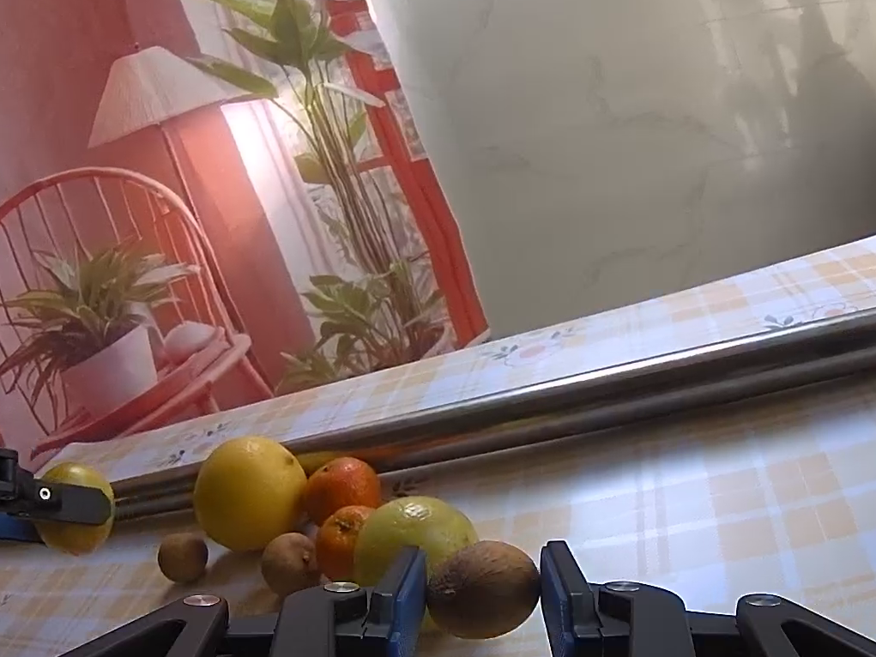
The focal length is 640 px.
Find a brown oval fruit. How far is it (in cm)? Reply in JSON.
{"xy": [483, 587], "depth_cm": 13.0}
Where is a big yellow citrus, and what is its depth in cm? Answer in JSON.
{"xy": [248, 493], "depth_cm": 28.8}
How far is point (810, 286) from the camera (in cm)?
36.0
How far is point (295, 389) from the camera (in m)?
1.011
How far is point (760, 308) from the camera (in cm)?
35.7
